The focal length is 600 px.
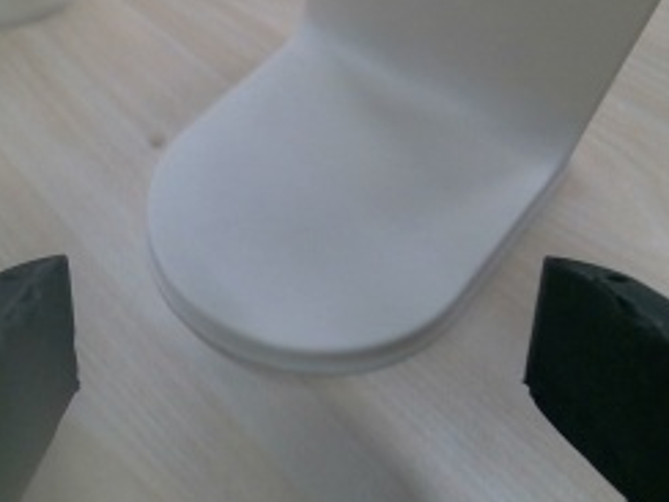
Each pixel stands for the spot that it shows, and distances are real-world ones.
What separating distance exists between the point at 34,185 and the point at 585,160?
0.600 feet

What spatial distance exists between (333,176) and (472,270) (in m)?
0.050

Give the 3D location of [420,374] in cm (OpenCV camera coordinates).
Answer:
(2.2, 3.3, 16.2)

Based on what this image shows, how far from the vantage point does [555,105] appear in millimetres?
187

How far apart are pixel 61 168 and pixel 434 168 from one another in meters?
0.122

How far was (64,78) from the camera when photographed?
216 millimetres

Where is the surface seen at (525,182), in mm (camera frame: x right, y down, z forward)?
(57, -21, 192)

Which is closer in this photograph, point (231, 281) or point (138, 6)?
point (231, 281)

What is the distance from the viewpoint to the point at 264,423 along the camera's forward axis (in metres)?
0.150

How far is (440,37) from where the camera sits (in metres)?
0.191

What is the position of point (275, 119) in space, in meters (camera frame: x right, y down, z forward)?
(-0.020, -0.044, 0.200)

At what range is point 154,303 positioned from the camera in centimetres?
16.6

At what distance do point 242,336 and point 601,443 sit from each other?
9.4 centimetres

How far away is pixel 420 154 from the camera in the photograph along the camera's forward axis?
194mm

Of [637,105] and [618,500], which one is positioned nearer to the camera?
[618,500]

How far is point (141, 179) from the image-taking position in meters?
0.191

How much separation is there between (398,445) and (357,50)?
132 millimetres

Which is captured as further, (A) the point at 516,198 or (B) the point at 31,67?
(B) the point at 31,67

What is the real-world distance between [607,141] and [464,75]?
58 millimetres

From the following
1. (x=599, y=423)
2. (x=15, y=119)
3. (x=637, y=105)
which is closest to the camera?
(x=599, y=423)

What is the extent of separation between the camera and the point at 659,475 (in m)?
0.079

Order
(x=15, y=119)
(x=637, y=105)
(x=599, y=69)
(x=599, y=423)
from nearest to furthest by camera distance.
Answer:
(x=599, y=423) → (x=599, y=69) → (x=15, y=119) → (x=637, y=105)

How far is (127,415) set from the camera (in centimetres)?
14.7
